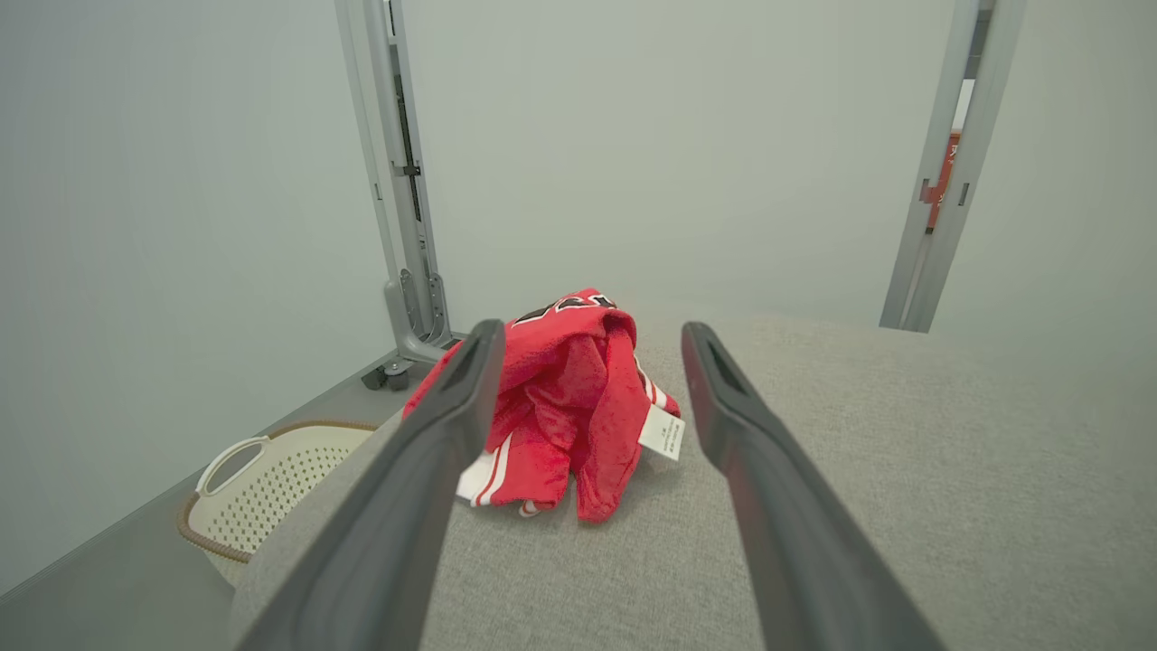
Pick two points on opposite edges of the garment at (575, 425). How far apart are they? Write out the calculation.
Actual span ≈ 13.3 cm
Edge pixels: (551, 508), (612, 302)
Span in the image = √((612 − 551)² + (508 − 302)²) = 215 px
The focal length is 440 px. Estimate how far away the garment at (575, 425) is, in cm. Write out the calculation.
Depth = focal length × actual span ÷ span in the image = 440 × 13.3 ÷ 215 = 27.2 cm
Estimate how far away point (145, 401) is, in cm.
62.3
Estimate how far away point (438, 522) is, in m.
0.07
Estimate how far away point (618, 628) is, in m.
0.23
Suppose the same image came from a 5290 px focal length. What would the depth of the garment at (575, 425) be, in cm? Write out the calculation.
Depth = focal length × actual span ÷ span in the image = 5290 × 13.3 ÷ 215 = 327.2 cm
